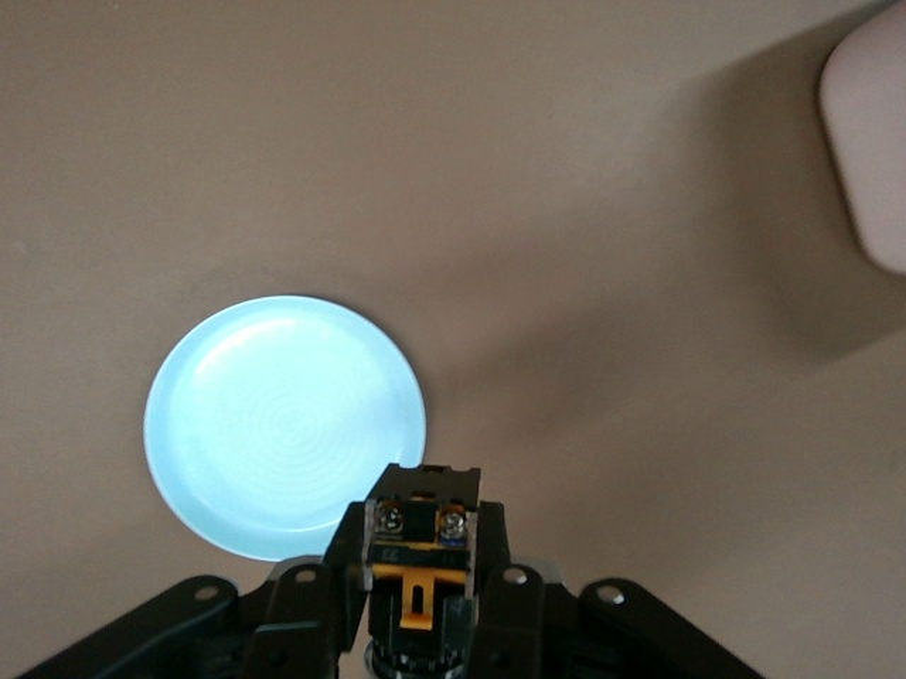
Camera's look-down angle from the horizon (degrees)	80°
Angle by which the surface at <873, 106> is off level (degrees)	81°
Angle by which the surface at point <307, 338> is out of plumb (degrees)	85°
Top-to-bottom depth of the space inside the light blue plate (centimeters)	1.0 cm
